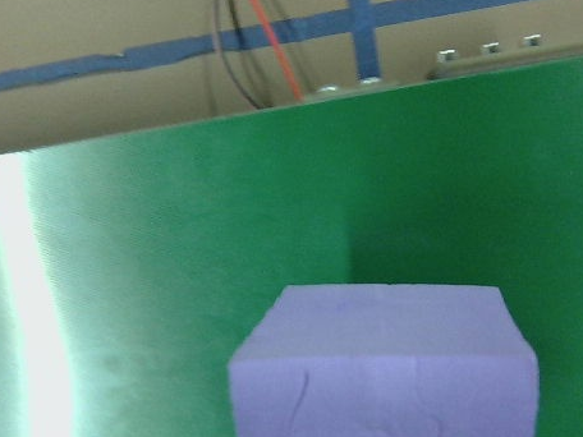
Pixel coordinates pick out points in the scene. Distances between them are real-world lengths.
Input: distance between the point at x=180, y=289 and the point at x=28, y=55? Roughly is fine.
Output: Roughly 0.14 m
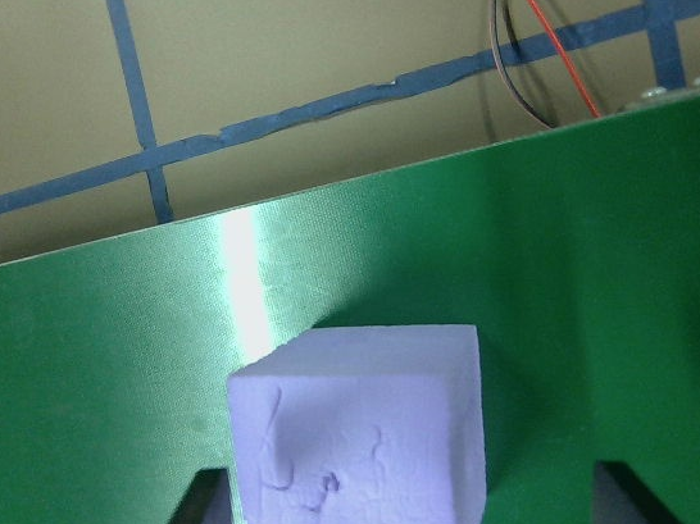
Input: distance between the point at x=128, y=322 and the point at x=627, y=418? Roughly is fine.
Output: Roughly 0.18 m
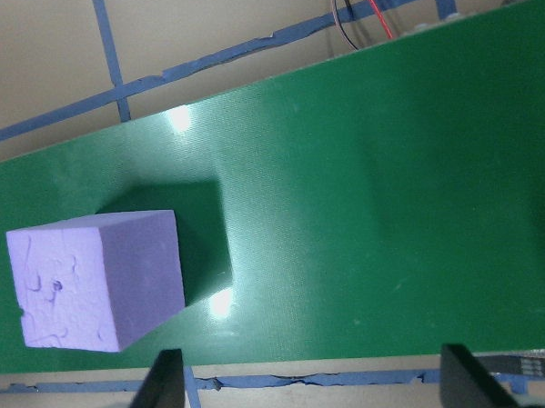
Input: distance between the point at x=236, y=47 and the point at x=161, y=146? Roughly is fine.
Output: Roughly 0.10 m
